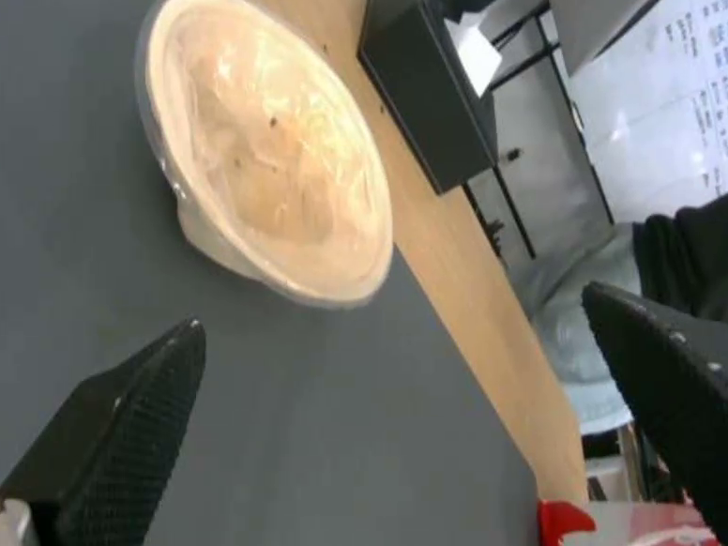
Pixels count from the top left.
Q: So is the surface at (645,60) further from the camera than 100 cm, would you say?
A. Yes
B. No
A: A
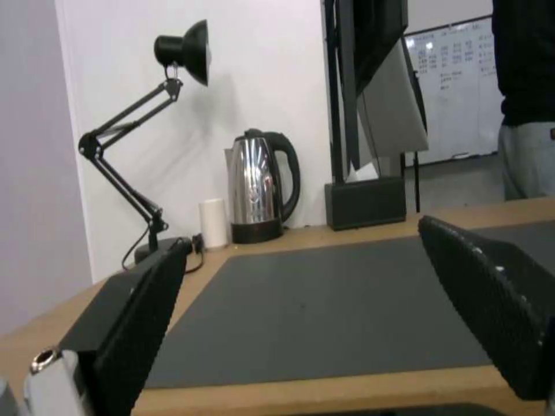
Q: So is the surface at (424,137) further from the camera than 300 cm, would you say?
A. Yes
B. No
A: B
